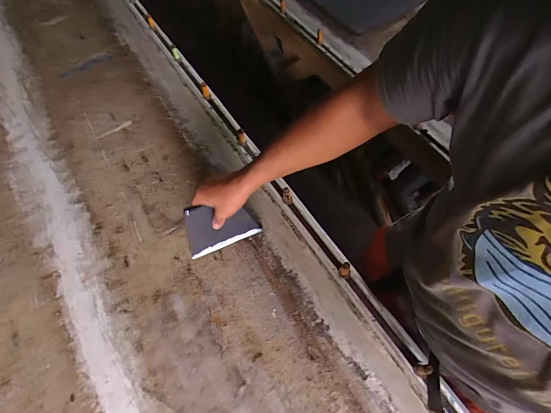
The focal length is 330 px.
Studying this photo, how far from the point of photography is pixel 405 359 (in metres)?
0.518

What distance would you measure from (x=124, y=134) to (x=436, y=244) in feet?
2.517

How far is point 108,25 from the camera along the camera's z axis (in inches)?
40.56

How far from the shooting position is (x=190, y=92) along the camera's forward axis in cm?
88.7

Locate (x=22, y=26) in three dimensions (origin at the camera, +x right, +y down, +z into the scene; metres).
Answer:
(-0.810, -0.575, 1.055)

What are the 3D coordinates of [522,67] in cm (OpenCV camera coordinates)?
(16.3, -9.2, 21.8)

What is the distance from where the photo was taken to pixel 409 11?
1.016m

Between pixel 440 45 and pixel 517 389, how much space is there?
359 millimetres

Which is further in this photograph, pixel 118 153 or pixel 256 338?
pixel 118 153

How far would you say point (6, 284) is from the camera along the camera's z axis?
0.671 metres

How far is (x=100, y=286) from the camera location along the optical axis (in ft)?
2.159

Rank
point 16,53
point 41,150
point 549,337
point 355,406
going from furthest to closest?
point 16,53 → point 41,150 → point 355,406 → point 549,337

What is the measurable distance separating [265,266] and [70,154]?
569 millimetres

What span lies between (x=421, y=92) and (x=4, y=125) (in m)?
1.042

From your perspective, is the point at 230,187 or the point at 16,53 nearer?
the point at 230,187

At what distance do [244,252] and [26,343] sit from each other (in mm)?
436

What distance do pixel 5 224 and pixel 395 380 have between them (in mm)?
856

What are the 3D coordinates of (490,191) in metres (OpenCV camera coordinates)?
(0.179, -0.012, 0.275)

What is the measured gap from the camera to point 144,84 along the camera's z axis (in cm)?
90.4

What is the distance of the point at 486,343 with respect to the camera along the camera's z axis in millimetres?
362

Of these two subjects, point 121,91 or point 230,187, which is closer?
point 230,187

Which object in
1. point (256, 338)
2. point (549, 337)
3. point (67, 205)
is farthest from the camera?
point (67, 205)

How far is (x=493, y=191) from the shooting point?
272mm
